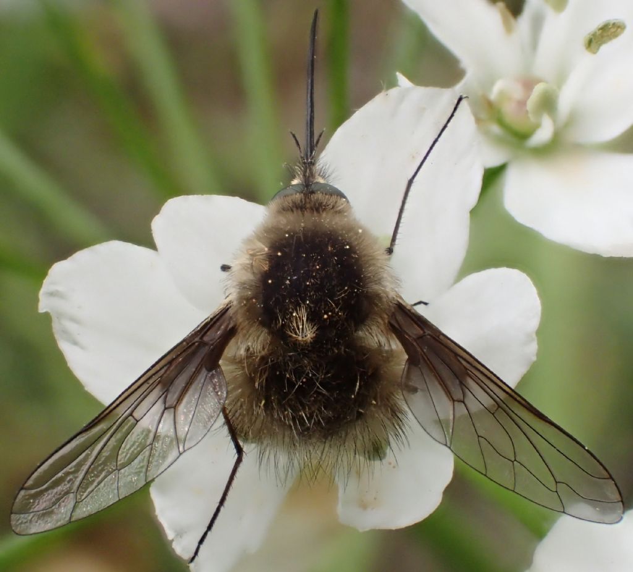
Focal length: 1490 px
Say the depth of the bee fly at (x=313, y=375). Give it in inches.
It's roughly 2 inches from the lens.

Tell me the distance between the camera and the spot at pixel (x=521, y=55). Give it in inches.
Estimated at 3 inches.

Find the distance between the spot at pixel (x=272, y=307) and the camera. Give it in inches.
Its depth is about 2 inches.

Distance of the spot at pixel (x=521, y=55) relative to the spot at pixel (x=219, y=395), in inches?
roughly 1 inch

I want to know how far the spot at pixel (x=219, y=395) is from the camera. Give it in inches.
I'd estimate 2 inches.

